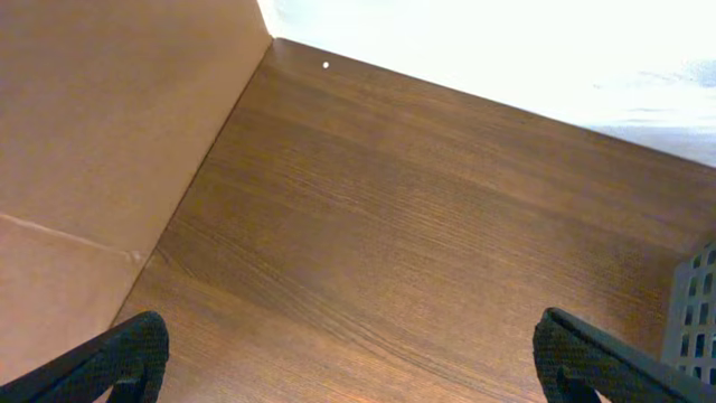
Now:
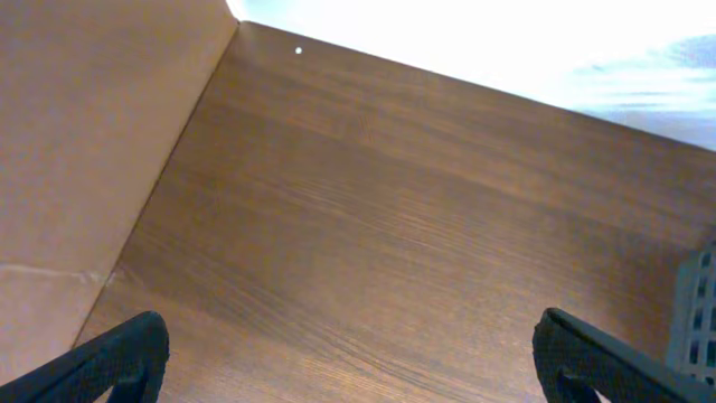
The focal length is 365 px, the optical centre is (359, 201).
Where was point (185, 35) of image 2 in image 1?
[228, 47]
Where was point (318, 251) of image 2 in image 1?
[338, 243]
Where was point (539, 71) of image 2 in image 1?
[544, 87]
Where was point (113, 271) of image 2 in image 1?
[152, 254]
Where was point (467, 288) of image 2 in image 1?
[474, 282]
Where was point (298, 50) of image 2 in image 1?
[325, 65]
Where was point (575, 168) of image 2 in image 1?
[577, 177]
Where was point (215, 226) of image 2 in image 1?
[245, 218]
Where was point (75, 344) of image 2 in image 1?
[115, 318]
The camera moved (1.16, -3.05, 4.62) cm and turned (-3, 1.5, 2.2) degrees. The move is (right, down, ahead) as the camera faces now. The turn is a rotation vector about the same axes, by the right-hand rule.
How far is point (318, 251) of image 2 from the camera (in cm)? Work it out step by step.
Same point in image 1: (338, 243)
Lens distortion: small
With the camera's turn undone = (338, 243) rotated by (3, -1.5, -2.2) degrees = (330, 225)
Shift in y = 225 - 251 = -26 px
Pixels from centre = 225 - 201 = 24 px
Depth = (focal length · move down - pixels from centre · move ahead) / shift = (365 · (-3.05) - 24 · 4.62) / (-26) = (-1113.25 - 110.88) / (-26) = -1224.13 / (-26) = 47.1 cm
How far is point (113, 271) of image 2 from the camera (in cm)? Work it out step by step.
Same point in image 1: (152, 254)
Lens distortion: small
With the camera's turn undone = (152, 254) rotated by (3, -1.5, -2.2) degrees = (143, 243)
Shift in x = 143 - 113 = 30 px
Pixels from centre = 143 - 359 = -216 px
Depth = (focal length · move right - pixels from centre · move ahead) / shift = (365 · 1.16 - (-216) · 4.62) / 30 = (423.4 - (-997.92)) / 30 = 1421.32 / 30 = 47.4 cm
